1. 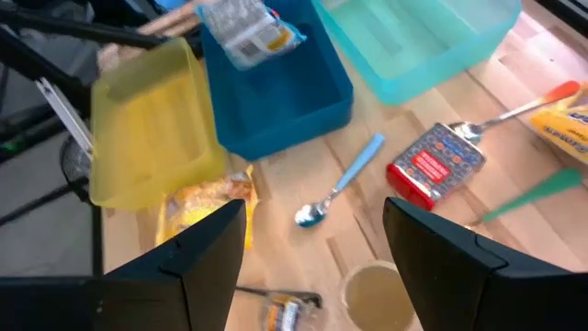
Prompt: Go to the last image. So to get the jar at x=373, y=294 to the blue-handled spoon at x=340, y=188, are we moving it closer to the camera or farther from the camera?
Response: Farther

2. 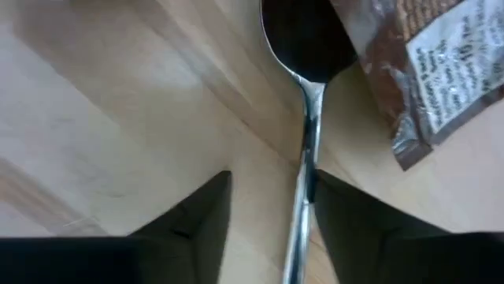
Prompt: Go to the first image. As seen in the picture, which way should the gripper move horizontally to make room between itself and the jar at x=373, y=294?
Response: Left

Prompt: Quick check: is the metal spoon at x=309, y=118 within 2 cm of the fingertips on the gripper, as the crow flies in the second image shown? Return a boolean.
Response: False

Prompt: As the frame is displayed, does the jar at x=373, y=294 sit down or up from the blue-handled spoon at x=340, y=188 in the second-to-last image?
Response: Down

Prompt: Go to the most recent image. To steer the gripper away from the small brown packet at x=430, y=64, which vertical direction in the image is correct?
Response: Down

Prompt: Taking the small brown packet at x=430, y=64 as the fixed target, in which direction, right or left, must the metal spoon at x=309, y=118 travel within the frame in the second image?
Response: Right

